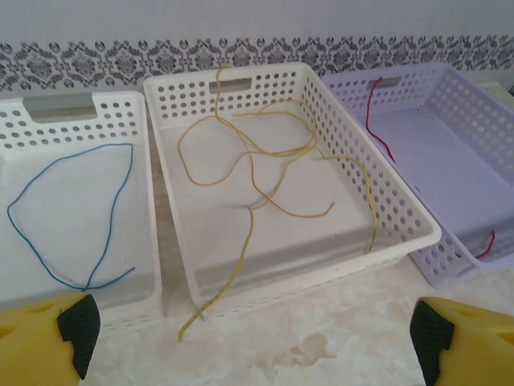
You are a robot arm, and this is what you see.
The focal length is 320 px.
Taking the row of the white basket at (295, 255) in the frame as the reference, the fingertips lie below it.
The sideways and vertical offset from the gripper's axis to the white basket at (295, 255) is 4.9 centimeters right and 15.6 centimeters down.
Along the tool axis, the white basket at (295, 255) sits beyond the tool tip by 23.7 centimeters.
